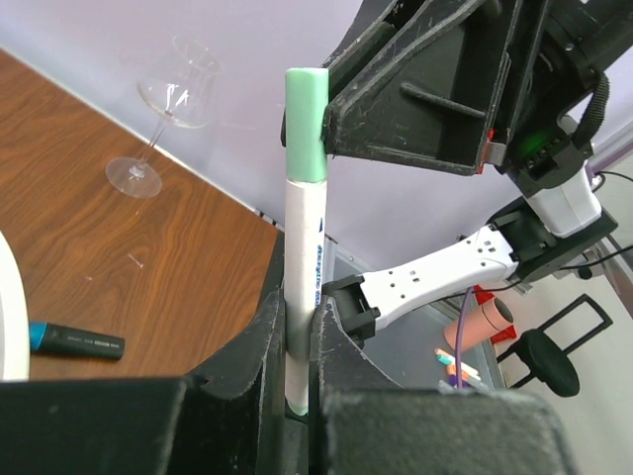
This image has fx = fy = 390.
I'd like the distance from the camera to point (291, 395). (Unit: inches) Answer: 5.5 inches
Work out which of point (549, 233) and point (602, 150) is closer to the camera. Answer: Point (549, 233)
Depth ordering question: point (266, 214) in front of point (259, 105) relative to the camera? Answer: No
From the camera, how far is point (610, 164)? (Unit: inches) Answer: 24.2 inches
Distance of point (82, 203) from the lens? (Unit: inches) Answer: 19.2 inches
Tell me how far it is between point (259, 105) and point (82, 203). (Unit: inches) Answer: 12.3 inches
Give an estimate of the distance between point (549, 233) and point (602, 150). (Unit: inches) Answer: 11.1 inches
